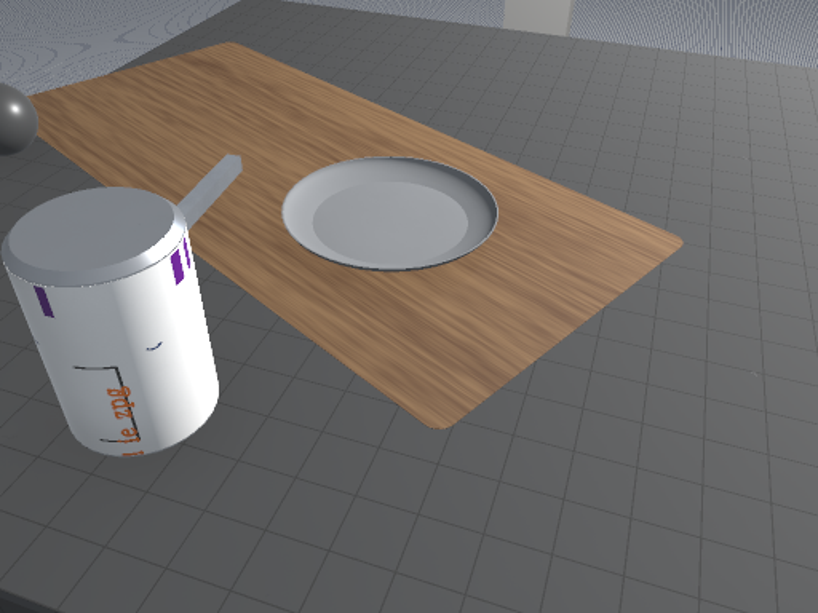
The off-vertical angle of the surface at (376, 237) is 90°.
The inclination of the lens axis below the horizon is 39°.
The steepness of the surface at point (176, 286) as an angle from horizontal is 90°.
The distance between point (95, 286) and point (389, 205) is 0.280 m.
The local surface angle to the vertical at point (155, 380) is 0°.
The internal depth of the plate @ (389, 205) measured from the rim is 0.011 m.
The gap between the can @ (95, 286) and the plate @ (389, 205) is 0.106 m.
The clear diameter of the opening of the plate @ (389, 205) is 0.149 m.
